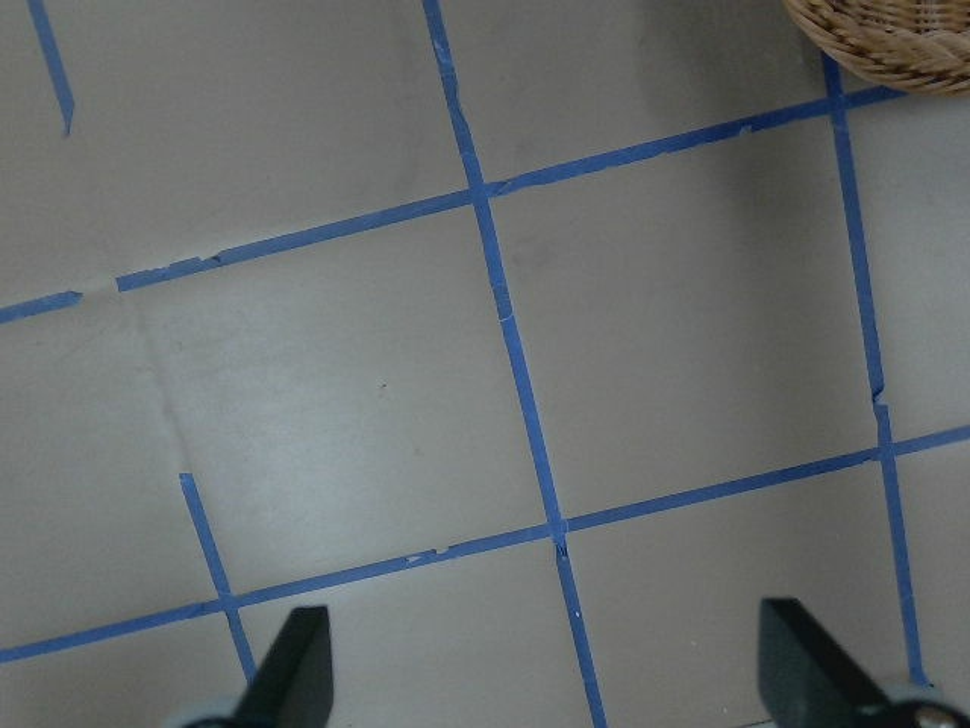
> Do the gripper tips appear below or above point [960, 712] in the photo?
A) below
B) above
B
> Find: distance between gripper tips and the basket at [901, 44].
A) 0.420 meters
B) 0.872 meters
A
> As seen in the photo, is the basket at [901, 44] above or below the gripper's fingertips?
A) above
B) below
A
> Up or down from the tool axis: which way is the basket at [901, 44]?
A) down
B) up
B
